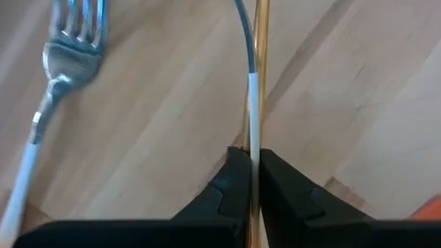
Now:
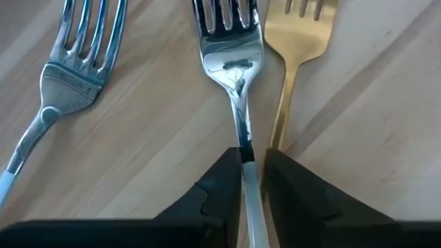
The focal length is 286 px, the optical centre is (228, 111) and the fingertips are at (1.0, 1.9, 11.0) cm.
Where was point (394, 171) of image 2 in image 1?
[367, 100]
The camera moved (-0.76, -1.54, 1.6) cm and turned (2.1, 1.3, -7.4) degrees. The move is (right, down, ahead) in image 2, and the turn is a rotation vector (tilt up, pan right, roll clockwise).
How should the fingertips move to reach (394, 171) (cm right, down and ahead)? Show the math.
Match in image 1: (367, 100)
Lens distortion: small
Corrected for the turn = (367, 100) rotated by (-2.1, -1.3, 7.4) degrees = (359, 128)
Parallax in y = 128 - 171 = -43 px
Pixels from centre = 128 - 111 = 17 px
Depth = (focal length * move down - pixels from centre * move ahead) / parallax = (286 * (-1.54) - 17 * 1.6) / (-43) = (-440.44 - 27.2) / (-43) = -467.64 / (-43) = 10.9 cm
Right of the camera = (x - centre x) * depth / focal length = (394 - 228) * 10.9 / 286 = 6.3 cm
Down from the camera = (y - centre y) * depth / focal length = (171 - 111) * 10.9 / 286 = 2.3 cm
Offset = (right, down, depth) - fingertips = (6.3, 2.3, 10.9) - (1.0, 1.9, 11.0) = (5.3, 0.4, -0.1) cm
Between the fingers? no
